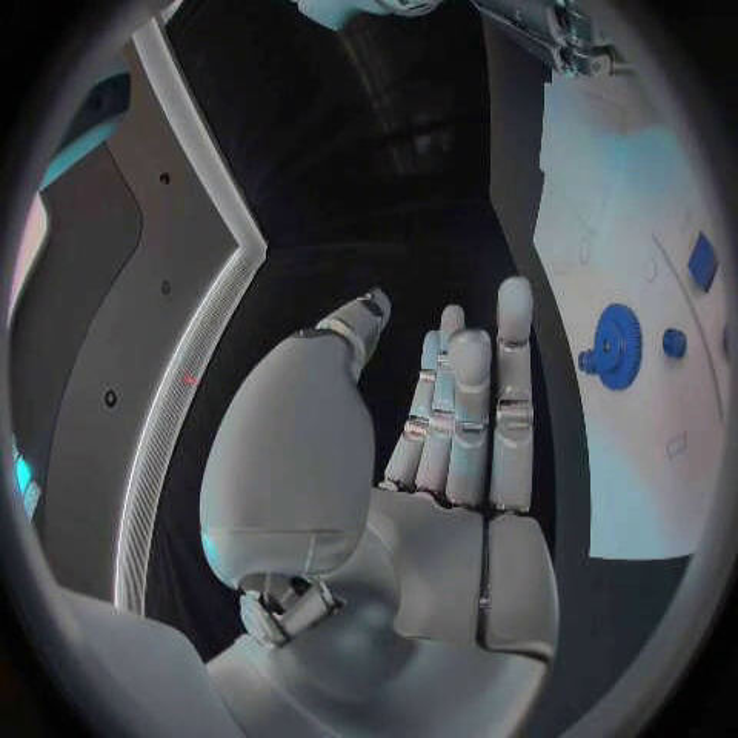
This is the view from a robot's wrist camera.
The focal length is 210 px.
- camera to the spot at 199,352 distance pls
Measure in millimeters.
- Estimated at 892 millimeters.
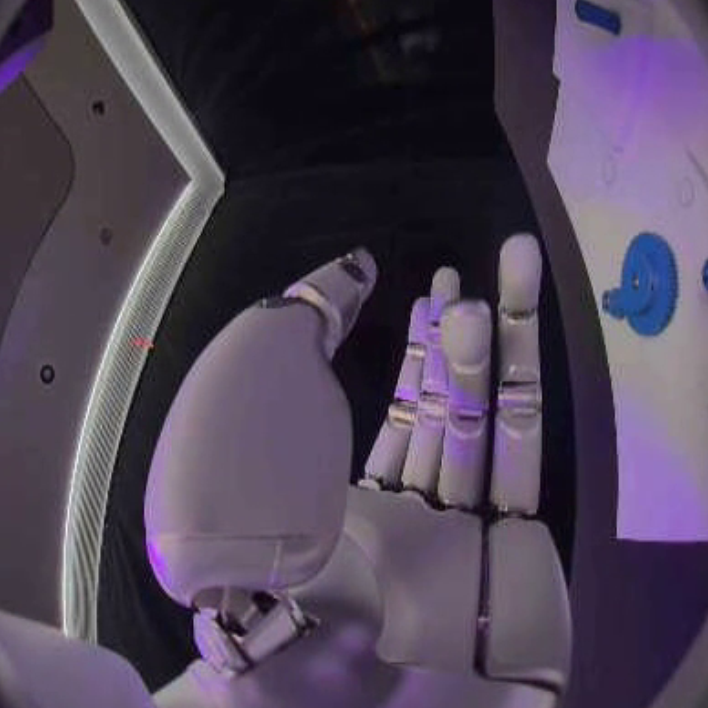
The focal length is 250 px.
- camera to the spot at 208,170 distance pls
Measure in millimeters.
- Estimated at 1110 millimeters.
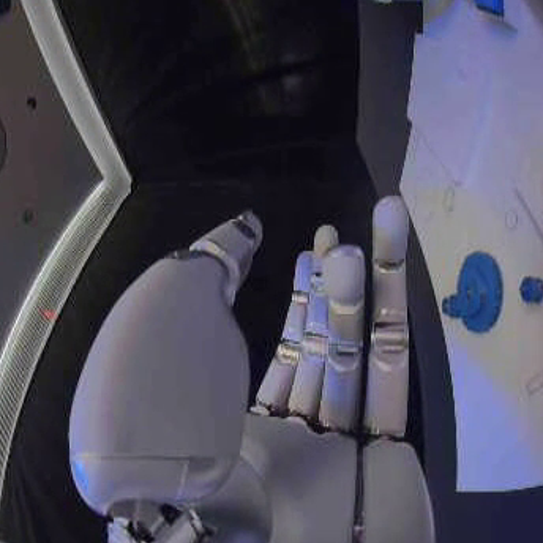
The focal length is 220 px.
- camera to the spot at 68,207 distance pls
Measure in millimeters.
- Estimated at 858 millimeters.
